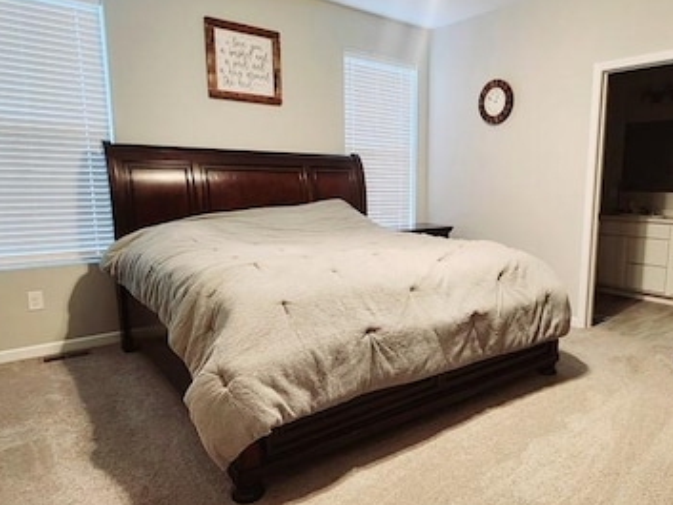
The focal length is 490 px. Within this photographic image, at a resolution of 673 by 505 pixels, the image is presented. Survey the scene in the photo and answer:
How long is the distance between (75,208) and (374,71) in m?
2.64

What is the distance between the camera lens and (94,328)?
364 cm

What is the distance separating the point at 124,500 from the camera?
6.25ft

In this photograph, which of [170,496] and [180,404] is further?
[180,404]

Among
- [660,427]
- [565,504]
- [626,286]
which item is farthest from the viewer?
[626,286]

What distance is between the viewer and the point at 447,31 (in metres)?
4.50

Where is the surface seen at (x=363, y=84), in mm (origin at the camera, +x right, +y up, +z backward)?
(293, 1518, -4465)

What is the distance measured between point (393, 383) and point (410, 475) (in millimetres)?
357

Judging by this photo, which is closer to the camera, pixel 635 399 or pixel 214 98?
pixel 635 399

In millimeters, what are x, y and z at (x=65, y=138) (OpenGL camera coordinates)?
(-1632, 714, -3427)

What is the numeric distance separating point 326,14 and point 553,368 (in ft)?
10.9

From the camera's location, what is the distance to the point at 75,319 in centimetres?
357

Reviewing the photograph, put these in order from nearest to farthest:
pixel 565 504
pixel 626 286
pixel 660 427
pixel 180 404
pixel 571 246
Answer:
pixel 565 504
pixel 660 427
pixel 180 404
pixel 571 246
pixel 626 286

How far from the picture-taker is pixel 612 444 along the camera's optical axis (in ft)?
6.37

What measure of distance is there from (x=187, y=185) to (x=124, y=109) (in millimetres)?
613

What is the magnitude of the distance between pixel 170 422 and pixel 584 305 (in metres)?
2.91

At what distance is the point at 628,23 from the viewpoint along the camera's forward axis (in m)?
3.04

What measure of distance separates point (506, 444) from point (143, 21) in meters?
3.44

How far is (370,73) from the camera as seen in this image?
4.48 meters

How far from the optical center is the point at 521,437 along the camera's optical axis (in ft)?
6.78

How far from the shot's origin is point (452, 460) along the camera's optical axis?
6.39 feet

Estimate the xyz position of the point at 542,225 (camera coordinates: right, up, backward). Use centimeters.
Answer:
(172, 22, -378)
